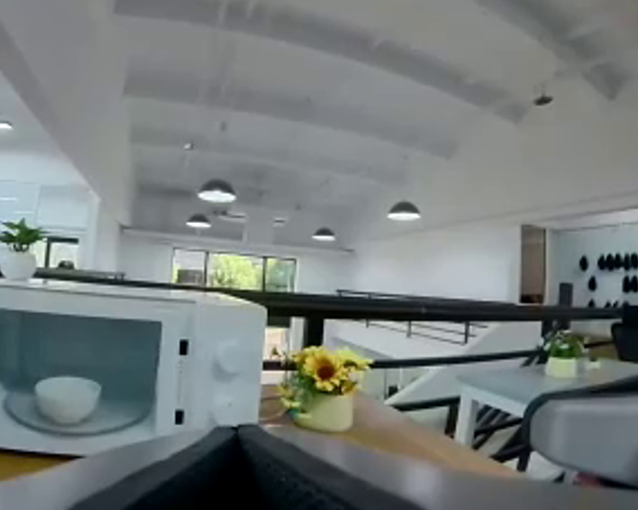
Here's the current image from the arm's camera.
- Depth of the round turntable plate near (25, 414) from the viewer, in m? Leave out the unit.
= 0.35
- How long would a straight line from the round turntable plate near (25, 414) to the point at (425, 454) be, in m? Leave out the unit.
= 0.68
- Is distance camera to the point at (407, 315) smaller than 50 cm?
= No.
